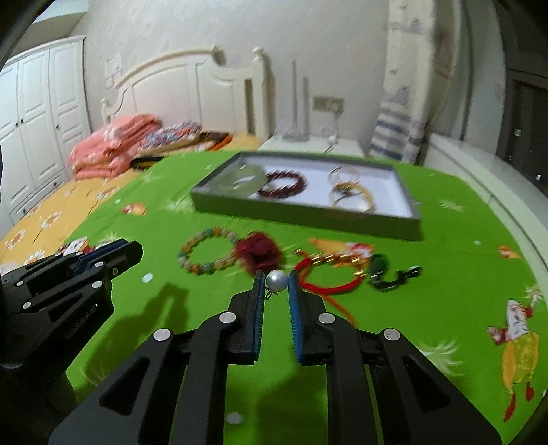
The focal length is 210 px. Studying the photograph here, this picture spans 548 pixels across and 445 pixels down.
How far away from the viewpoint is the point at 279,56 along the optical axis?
0.907 meters

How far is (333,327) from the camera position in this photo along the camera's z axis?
6.6 cm

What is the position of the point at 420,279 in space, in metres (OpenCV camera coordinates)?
(0.146, 0.053, 0.172)

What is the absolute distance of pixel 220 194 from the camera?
0.835 feet

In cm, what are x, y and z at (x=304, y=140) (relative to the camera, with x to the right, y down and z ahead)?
(15.7, -47.0, 108.1)

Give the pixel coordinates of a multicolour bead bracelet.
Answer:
(205, 255)

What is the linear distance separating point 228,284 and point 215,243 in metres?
0.060

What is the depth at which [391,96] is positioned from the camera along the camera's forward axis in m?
0.677

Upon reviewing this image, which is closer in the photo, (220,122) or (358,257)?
(358,257)

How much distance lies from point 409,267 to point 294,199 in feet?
0.574

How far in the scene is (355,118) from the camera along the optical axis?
3.409 ft

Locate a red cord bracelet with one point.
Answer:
(329,277)

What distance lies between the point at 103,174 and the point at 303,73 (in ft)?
4.352

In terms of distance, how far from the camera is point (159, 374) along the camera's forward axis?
0.137 feet

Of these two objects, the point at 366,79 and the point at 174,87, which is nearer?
the point at 366,79

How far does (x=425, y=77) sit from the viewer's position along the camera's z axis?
40.7cm

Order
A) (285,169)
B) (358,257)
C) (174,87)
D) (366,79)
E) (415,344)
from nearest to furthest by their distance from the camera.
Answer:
(415,344)
(358,257)
(285,169)
(366,79)
(174,87)

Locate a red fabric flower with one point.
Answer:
(258, 257)

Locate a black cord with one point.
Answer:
(380, 267)

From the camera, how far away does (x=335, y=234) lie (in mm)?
233

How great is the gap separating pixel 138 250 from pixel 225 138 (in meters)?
1.090
